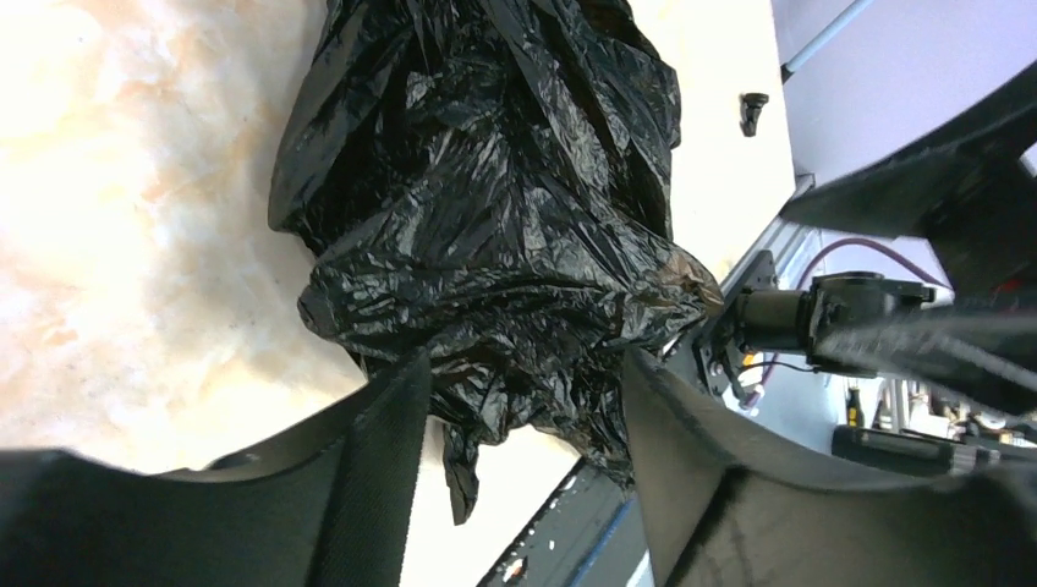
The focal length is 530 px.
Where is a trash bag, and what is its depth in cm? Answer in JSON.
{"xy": [470, 190], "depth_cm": 16.2}
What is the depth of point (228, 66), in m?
0.193
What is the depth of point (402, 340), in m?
0.169
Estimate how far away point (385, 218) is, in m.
0.158
